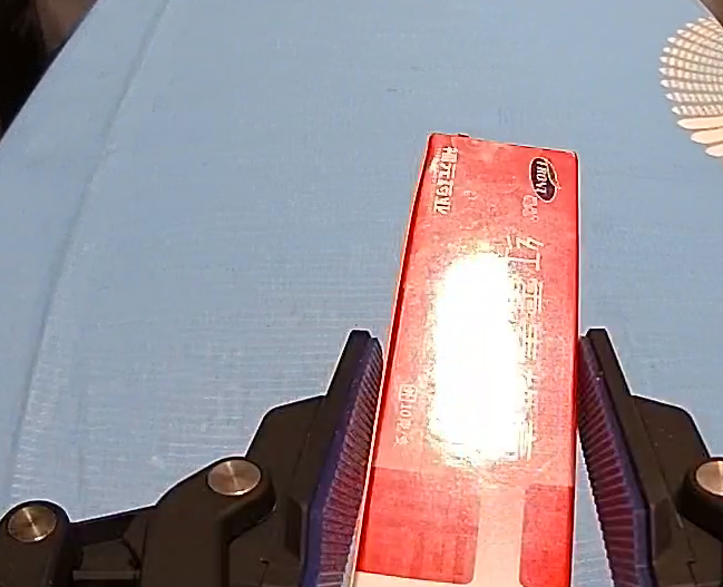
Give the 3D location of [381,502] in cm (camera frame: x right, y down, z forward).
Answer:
(0.2, 3.3, 10.4)

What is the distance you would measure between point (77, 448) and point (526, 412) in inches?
7.53

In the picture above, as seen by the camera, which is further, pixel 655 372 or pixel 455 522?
pixel 655 372

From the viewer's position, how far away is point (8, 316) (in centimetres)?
27.5

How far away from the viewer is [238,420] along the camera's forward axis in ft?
0.825

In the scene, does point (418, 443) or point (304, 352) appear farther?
point (304, 352)

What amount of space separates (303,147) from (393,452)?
0.258m

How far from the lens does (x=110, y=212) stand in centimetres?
31.3

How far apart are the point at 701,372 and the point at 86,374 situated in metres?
0.249

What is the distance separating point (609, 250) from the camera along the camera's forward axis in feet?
0.990

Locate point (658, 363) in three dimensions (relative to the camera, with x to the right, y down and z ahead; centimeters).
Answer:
(12.0, 3.2, 26.3)

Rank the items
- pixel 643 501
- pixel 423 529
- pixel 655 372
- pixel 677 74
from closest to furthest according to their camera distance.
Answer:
pixel 643 501 → pixel 423 529 → pixel 655 372 → pixel 677 74

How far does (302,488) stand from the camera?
85mm

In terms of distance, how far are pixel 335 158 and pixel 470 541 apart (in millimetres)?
263

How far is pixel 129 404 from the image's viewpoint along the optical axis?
253 millimetres

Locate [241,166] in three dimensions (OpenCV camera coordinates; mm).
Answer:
(-61, -61, 334)

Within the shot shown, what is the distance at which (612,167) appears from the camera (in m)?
0.337

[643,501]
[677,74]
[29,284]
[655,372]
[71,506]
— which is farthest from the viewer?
[677,74]

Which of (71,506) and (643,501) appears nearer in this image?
(643,501)

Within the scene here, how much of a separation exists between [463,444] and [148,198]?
25.1 cm

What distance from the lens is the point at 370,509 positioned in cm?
10.4

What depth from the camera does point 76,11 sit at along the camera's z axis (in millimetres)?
555
